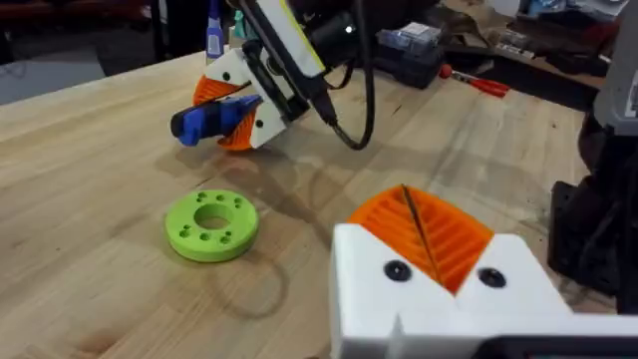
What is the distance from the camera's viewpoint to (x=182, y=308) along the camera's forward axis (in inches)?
11.88

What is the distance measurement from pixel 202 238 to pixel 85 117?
30.9cm

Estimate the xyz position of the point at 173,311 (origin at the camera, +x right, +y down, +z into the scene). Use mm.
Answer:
(-117, 106, 299)

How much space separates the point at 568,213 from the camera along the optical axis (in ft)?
1.454

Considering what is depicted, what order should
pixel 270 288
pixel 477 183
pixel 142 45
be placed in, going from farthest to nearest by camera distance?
pixel 142 45
pixel 477 183
pixel 270 288

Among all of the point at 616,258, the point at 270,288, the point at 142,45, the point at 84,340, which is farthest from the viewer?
the point at 142,45

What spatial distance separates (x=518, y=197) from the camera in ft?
1.665

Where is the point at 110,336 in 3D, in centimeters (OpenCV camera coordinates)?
(-15.6, 11.6, 27.5)

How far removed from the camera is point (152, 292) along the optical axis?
30.9 centimetres

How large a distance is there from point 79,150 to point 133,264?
0.686 feet

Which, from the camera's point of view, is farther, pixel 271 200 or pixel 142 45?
pixel 142 45

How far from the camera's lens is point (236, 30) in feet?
2.349

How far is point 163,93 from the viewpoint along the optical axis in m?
0.601

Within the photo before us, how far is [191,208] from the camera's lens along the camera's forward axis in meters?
0.367

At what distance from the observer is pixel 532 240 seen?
43.7 centimetres

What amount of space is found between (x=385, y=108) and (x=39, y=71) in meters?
1.291

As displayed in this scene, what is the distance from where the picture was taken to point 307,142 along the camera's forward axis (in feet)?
1.782

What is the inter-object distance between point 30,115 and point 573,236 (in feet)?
2.346

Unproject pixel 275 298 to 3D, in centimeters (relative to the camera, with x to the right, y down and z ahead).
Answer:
(-3.6, 10.3, 32.3)

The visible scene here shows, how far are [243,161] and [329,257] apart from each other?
0.189 meters

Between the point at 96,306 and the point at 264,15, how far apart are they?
0.275m

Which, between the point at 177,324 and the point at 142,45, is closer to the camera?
the point at 177,324

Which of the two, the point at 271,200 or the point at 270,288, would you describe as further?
the point at 271,200
